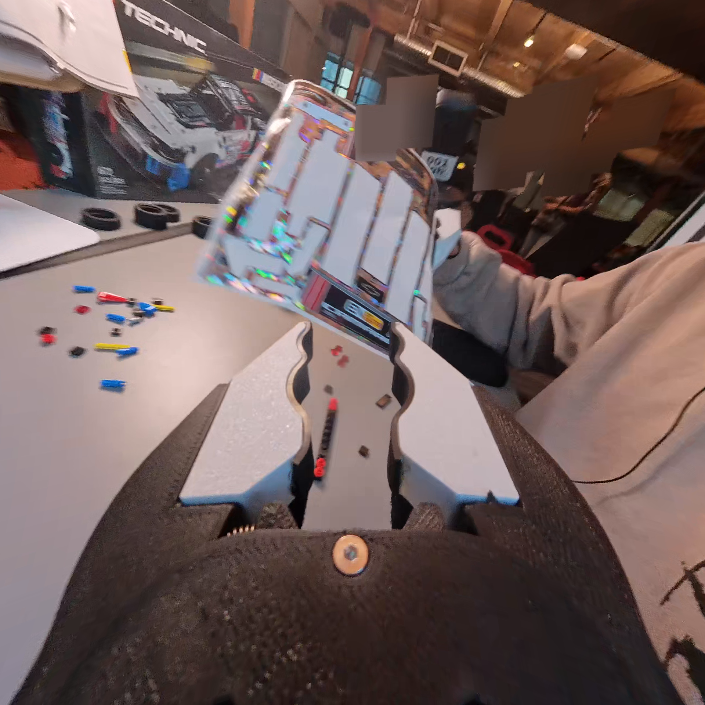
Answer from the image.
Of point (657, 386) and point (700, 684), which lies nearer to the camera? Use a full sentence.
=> Of point (657, 386) and point (700, 684), the lower depth value goes to point (700, 684).
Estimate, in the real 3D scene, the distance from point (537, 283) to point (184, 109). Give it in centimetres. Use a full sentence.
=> The straight-line distance between point (537, 283) and point (184, 109) is 63.0 cm.
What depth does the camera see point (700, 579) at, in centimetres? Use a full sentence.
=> The distance from the camera to point (700, 579) is 17.8 cm.
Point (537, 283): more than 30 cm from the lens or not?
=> Yes.
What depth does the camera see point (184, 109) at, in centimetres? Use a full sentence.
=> Point (184, 109) is at a depth of 48.4 cm.
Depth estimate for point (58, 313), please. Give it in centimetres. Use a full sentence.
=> The camera is separated from point (58, 313) by 26.7 cm.
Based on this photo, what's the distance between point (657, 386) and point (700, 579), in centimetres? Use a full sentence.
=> distance from point (657, 386) to point (700, 579) is roughly 14.4 cm
